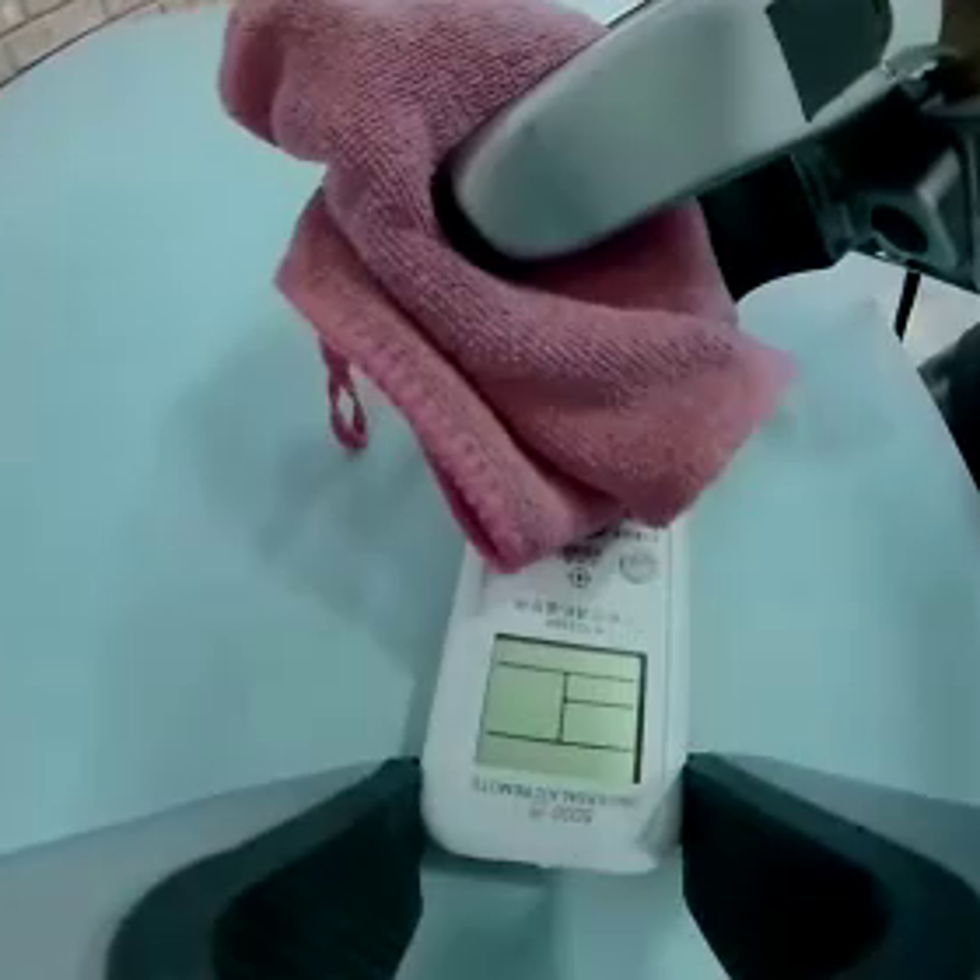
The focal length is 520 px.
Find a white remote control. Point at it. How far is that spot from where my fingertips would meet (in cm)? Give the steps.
Where the fingertips would meet: pixel (584, 742), depth ~ 11.0 cm
White remote control: pixel (561, 694), depth ~ 7.5 cm
Ahead = object depth - fingertip depth = 7.5 - 11.0 = -3.5 cm
Right of the fingertips ~ -0.6 cm
Down from the fingertips ~ -2.5 cm
Distance = sqrt(ahead**2 + right**2 + down**2) = sqrt((-3.5)**2 + (-0.6)**2 + (-2.5)**2) = 4.3 cm
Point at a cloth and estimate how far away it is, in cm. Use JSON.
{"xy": [572, 397], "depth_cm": 10.4}
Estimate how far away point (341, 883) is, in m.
0.048
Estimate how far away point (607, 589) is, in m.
0.085
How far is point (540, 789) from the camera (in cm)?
6.8
